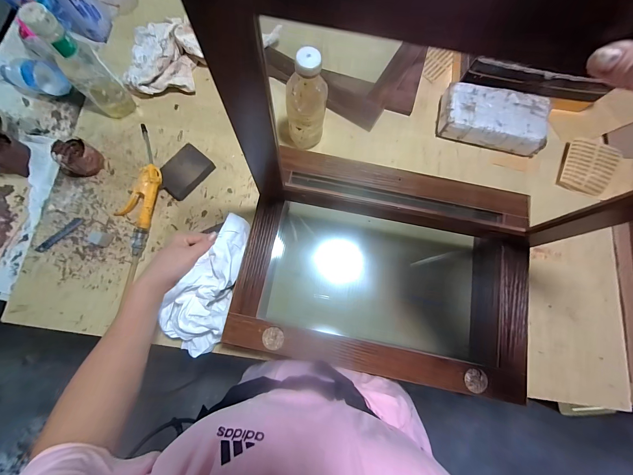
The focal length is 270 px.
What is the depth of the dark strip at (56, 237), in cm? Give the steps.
Edge pixels: (37, 252), (82, 218)
Real size ≈ 10.9 cm
Size in the image = √((82 - 37)² + (252 - 218)²) = 56 px
Depth = focal length × real size / size in the image = 270 × 10.9 / 56 = 52.6 cm
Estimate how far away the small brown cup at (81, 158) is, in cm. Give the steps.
Edge pixels: (54, 158), (104, 158)
Real size ≈ 9.9 cm
Size in the image = 104 - 54 = 50 px
Depth = focal length × real size / size in the image = 270 × 9.9 / 50 = 53.5 cm
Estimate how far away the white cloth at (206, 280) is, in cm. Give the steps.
Edge pixels: (231, 213), (192, 357)
Real size ≈ 26.0 cm
Size in the image = √((231 - 192)² + (357 - 213)²) = 149 px
Depth = focal length × real size / size in the image = 270 × 26.0 / 149 = 47.1 cm
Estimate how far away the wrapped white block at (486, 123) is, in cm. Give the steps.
Edge pixels: (438, 107), (548, 129)
Real size ≈ 24.5 cm
Size in the image = √((548 - 438)² + (129 - 107)²) = 112 px
Depth = focal length × real size / size in the image = 270 × 24.5 / 112 = 59.1 cm
